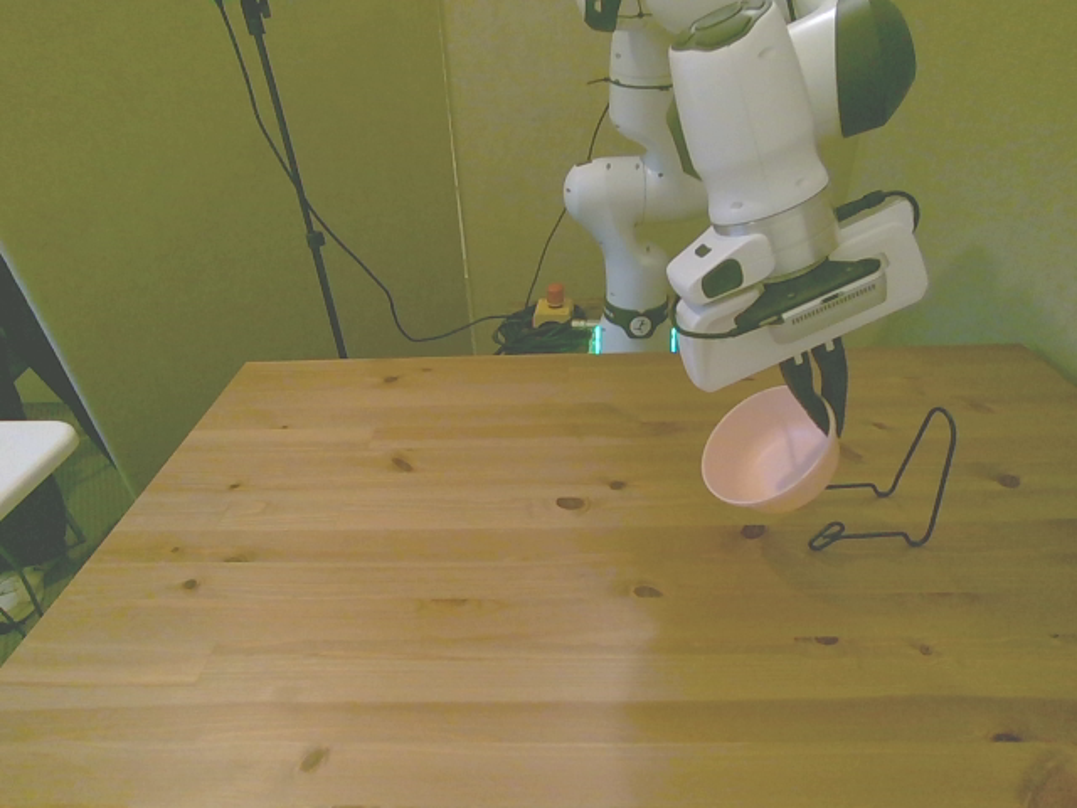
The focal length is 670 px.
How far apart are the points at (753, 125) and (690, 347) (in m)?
0.162
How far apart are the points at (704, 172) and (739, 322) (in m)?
0.118
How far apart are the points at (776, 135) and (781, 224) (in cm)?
5.9
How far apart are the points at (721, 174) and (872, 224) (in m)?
0.131
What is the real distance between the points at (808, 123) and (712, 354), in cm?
17.4
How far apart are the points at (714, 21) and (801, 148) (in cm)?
10.3
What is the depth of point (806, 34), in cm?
49.1
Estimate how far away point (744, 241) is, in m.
0.480
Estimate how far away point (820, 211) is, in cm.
46.6
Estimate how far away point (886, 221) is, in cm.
49.8
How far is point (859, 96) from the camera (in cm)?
48.8
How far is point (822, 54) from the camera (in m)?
0.484
